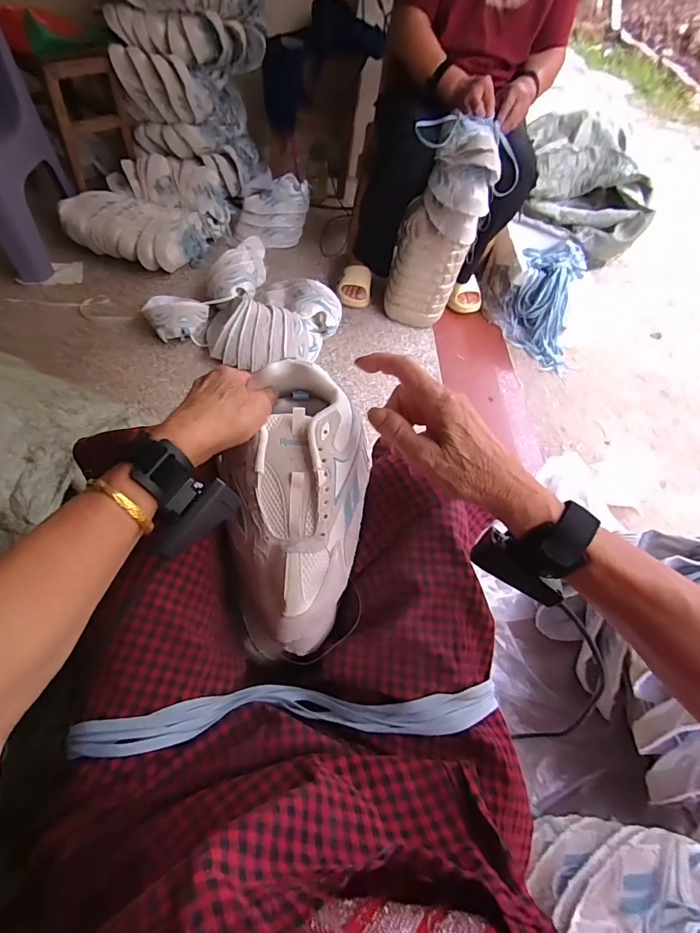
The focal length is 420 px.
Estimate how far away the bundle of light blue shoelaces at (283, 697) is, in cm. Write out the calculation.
Opposite edges: (68, 730), (497, 700)
Physical size ≈ 35.6 cm
Size in pixels = sqrt((497 - 68)^2 + (730 - 700)^2) = 430 px
Distance = focal length * physical size / size in pixels = 420 * 35.6 / 430 = 34.8 cm
